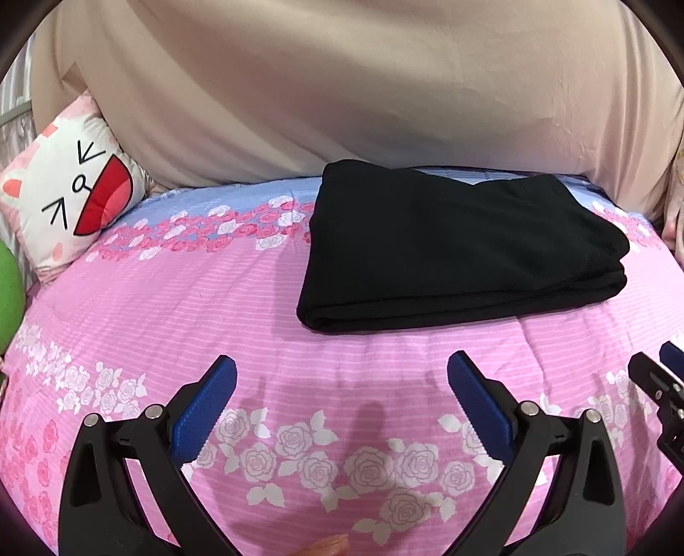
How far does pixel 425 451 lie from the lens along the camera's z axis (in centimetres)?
10.1

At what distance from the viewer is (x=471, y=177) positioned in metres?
0.305

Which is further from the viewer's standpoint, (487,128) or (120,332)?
(487,128)

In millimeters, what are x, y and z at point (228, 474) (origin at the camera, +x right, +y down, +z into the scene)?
(-55, 96, 94)

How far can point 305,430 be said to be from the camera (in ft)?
0.369

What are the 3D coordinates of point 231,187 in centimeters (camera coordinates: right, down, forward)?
(-15.4, -13.1, 33.2)

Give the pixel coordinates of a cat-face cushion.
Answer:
[72,192]

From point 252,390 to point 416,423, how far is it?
0.088m

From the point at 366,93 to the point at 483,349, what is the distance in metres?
0.293

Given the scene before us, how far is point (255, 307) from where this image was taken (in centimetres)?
17.3

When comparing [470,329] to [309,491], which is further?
[470,329]

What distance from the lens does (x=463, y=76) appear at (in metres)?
0.201

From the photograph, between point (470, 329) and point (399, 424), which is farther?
point (470, 329)

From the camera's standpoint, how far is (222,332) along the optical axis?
15.8 cm

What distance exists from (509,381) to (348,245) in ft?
0.425

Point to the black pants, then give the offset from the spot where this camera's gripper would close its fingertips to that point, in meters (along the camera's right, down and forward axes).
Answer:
(462, 252), offset (0.079, -0.052, 0.027)

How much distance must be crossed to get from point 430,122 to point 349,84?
113 millimetres

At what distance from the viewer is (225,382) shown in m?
0.092

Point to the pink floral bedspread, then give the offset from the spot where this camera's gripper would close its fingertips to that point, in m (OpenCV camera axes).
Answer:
(213,299), offset (-0.095, -0.020, 0.050)

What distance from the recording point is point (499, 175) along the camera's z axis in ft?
1.032
